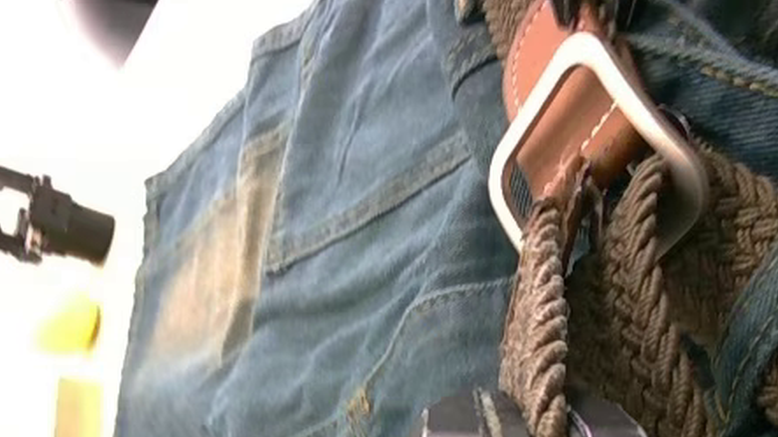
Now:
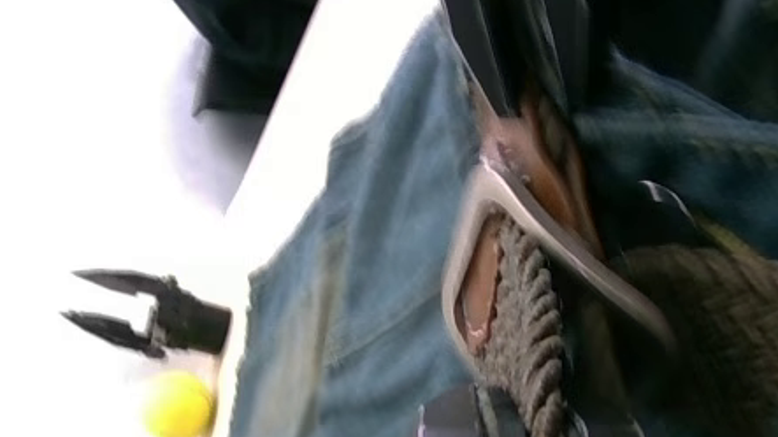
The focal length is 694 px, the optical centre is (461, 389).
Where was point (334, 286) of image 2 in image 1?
[266, 193]
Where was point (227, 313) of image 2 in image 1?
[110, 221]
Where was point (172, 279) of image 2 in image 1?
[47, 180]
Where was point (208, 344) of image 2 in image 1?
[89, 253]
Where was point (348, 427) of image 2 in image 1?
[296, 329]
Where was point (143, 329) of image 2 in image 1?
[13, 230]
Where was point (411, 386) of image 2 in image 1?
[375, 289]
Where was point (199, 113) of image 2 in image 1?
out of view
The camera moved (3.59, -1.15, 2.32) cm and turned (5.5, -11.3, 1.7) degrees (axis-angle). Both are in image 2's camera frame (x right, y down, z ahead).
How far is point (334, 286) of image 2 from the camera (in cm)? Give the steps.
In image 1: (266, 193)
Lens distortion: small
Without the rotation = (266, 193) rotated by (-5.5, 11.3, -1.7) degrees = (406, 272)
Shift in x = 406 - 334 = 72 px
Pixels from centre = 406 - 461 = -55 px
Depth = (focal length × move right - pixels from centre × move ahead) / shift = (694 × 3.59 - (-55) × 2.32) / 72 = (2491.46 - (-127.6)) / 72 = 2619.06 / 72 = 36.4 cm
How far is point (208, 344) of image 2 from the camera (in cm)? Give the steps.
In image 1: (89, 253)
Lens distortion: small
Without the rotation = (89, 253) rotated by (-5.5, 11.3, -1.7) degrees = (251, 337)
Shift in x = 251 - 208 = 43 px
Pixels from centre = 251 - 461 = -210 px
Depth = (focal length × move right - pixels from centre × move ahead) / shift = (694 × 3.59 - (-210) × 2.32) / 43 = (2491.46 - (-487.2)) / 43 = 2978.66 / 43 = 69.3 cm
